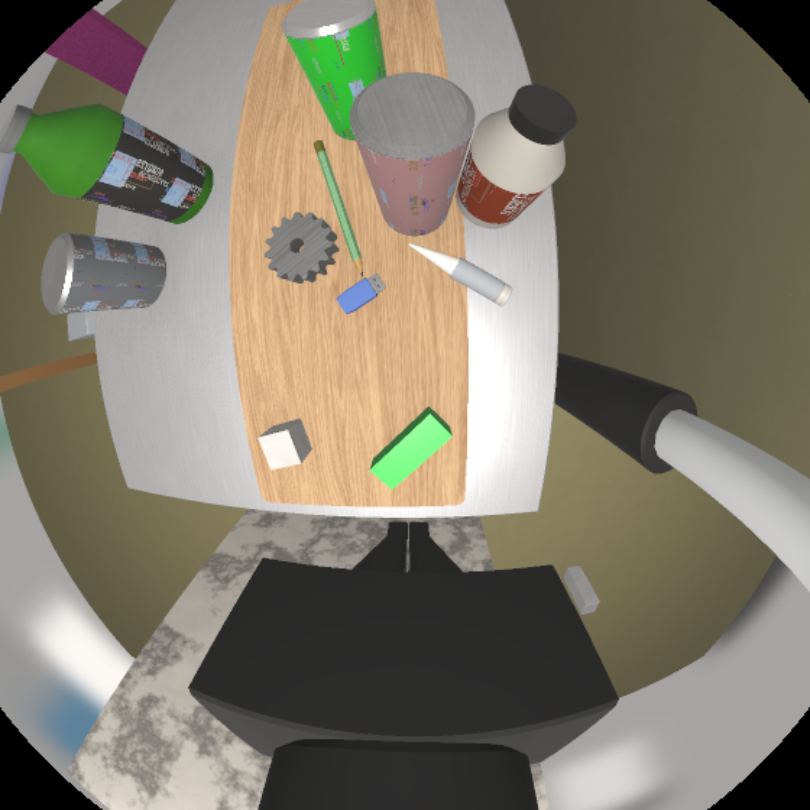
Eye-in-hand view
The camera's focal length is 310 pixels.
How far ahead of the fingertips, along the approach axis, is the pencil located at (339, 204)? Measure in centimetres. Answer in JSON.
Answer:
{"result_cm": 11.9}
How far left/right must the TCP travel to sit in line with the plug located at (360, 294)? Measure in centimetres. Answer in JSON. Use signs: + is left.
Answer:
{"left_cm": 3.8}
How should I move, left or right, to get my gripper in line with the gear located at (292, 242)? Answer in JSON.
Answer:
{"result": "left"}
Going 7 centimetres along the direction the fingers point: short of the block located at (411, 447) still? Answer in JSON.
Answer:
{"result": true}
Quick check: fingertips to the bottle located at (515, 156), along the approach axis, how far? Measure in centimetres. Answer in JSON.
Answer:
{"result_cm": 2.0}
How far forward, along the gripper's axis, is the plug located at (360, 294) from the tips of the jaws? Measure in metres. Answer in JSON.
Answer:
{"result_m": 0.118}
